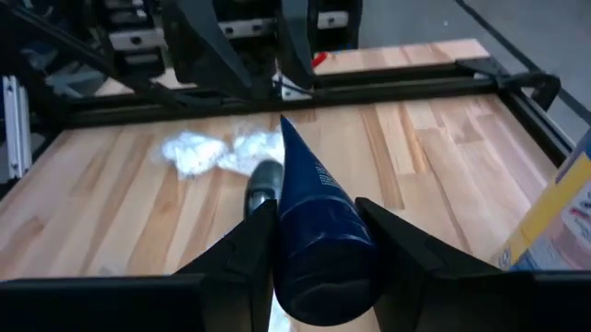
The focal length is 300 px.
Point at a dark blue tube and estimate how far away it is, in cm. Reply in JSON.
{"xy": [325, 268], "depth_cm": 7.6}
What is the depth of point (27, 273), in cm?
33.1
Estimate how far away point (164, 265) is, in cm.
32.0
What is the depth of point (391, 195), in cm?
35.1
